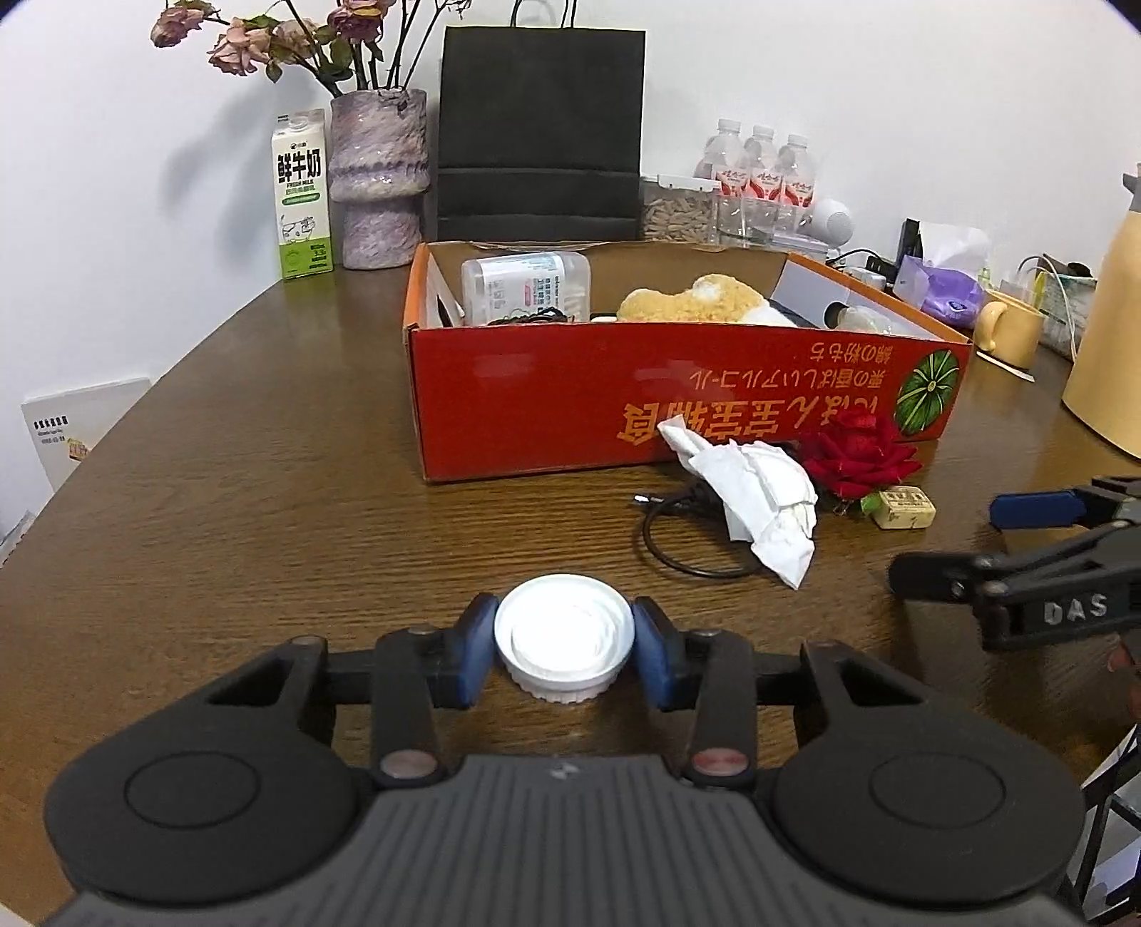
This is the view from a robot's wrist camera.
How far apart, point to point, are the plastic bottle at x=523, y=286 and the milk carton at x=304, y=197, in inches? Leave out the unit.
18.0
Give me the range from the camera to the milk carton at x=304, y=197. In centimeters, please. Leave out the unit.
56.7
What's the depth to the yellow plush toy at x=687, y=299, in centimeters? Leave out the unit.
31.1
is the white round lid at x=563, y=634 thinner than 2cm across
Nope.
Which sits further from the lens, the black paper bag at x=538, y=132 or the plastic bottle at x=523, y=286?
black paper bag
